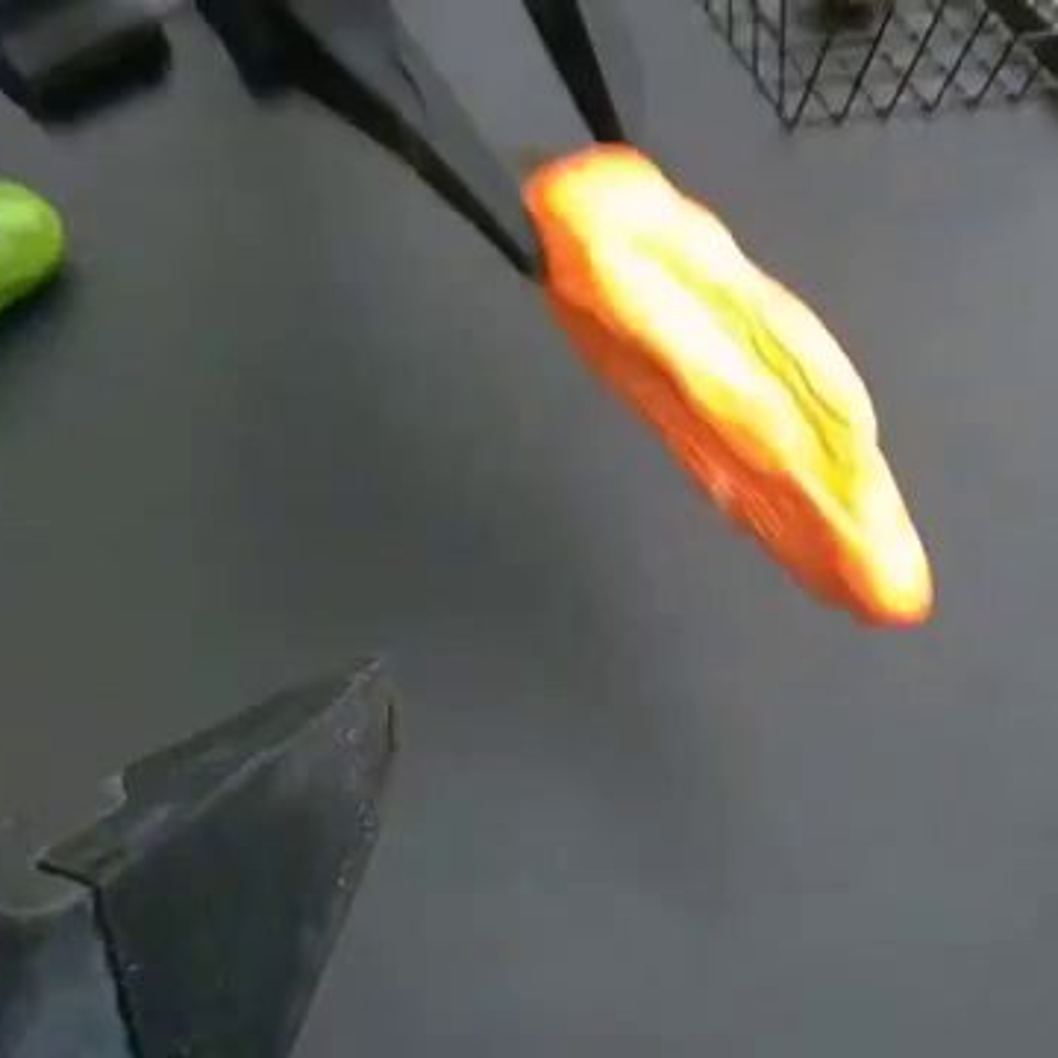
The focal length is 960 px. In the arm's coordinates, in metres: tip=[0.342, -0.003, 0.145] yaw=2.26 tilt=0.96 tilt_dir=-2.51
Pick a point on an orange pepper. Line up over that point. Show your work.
Orange pepper: at (697, 336)
Where the gripper would land: (663, 956)
Error right in the image ≈ -0.003 m
Error up in the image ≈ 0.084 m
Image right, in the arm's axes = (cos(yaw), sin(yaw)) = (cos(2.26), sin(2.26)) = (-0.636, 0.772)
Image up, in the arm's axes = (-sin(yaw), cos(yaw)) = (-0.772, -0.636)
Move = error right × image right + error up × image up = -0.003 × (-0.636, 0.772) + 0.084 × (-0.772, -0.636) = (-0.063, -0.056) m
Goal = tip + move = (0.342, -0.003) + (-0.063, -0.056) = (0.279, -0.059) m
Distance to move = √((-0.063)² + (-0.056)²) = 0.084 m
Lined up to begin with (within 0.02 m)? 0.084 ≥ 0.02, so no
